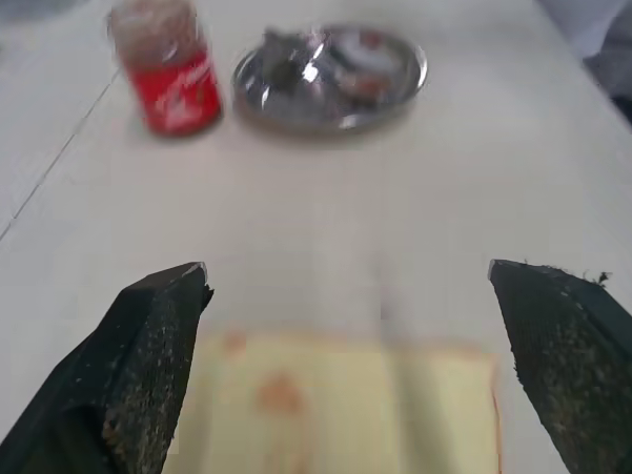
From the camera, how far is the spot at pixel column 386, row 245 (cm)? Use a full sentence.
The spot at pixel column 386, row 245 sits 22.2 cm from the camera.
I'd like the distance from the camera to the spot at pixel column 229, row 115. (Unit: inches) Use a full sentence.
From the lens, the spot at pixel column 229, row 115 is about 12.5 in away.
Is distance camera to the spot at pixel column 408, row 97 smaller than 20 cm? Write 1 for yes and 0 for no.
0
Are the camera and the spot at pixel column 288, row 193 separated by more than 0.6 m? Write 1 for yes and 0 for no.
0
